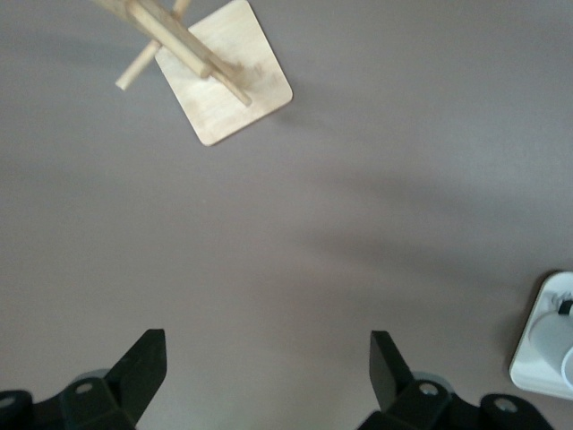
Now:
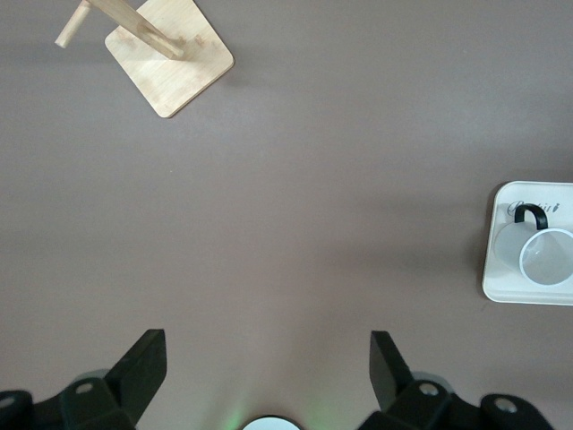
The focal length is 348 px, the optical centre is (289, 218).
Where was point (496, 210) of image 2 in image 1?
[541, 297]
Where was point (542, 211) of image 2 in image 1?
out of view
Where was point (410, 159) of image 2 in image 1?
[460, 230]
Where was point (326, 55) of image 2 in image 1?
[393, 106]
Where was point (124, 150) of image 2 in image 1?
[157, 170]
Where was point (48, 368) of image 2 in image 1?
[44, 377]
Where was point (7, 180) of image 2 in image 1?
[27, 181]
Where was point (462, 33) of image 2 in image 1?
[544, 108]
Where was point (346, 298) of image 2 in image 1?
[365, 358]
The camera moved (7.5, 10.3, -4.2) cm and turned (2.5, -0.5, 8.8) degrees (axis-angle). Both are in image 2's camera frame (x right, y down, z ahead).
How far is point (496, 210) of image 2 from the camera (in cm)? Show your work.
In image 1: (541, 297)
Lens distortion: small
With the camera's turn undone = (541, 297) rotated by (-2.5, 0.5, -8.8) degrees = (558, 273)
Shift in y = 273 - 210 = 63 px
Pixels from centre = 273 - 218 = 55 px
Depth = (focal length * move down - pixels from centre * move ahead) / shift = (348 * 10.3 - 55 * (-4.2)) / 63 = (3584.4 - (-231)) / 63 = 3815.4 / 63 = 60.6 cm
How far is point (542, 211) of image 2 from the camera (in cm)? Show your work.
In image 1: out of view, so can't triangulate
Depth ≈ 53.6 cm
